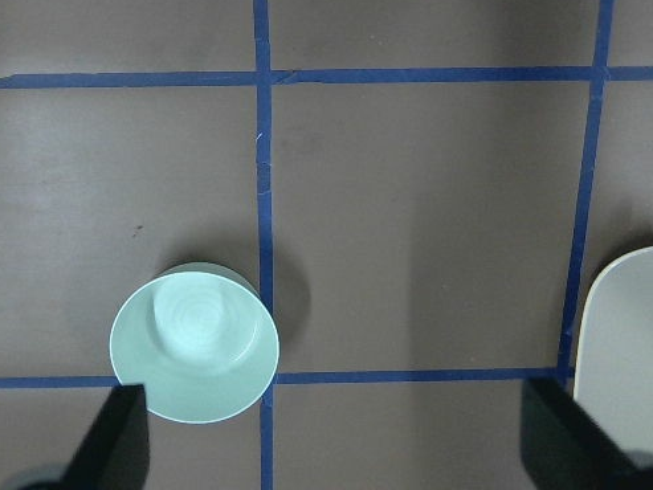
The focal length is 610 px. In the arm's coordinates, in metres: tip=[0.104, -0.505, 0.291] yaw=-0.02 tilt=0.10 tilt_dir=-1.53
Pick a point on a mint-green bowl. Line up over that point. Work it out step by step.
Mint-green bowl: pixel (195, 346)
Spot straight below the gripper: (299, 175)
Gap right in the image: about -0.083 m
Gap up in the image: about -0.137 m
Image right, in the arm's axes = (cos(yaw), sin(yaw)) = (cos(-0.02), sin(-0.02)) = (1.000, -0.020)
Image up, in the arm's axes = (-sin(yaw), cos(yaw)) = (0.020, 1.000)
Move = gap right * image right + gap up * image up = -0.083 * (1.000, -0.020) + (-0.137) * (0.020, 1.000) = (-0.086, -0.135) m
Target = tip + move = (0.104, -0.505) + (-0.086, -0.135) = (0.018, -0.640) m
Length of the move = sqrt((-0.086)^2 + (-0.135)^2) = 0.160 m
Already lined up (within 0.02 m)? 0.160 >= 0.02, so no
